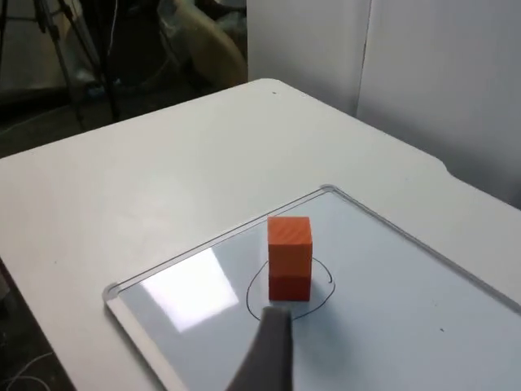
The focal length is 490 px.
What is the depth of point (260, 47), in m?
1.272
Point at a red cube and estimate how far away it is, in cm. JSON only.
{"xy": [290, 287], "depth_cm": 58.3}
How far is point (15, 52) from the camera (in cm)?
252.8
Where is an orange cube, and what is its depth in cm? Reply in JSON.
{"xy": [290, 243], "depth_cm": 53.5}
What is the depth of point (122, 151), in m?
0.888
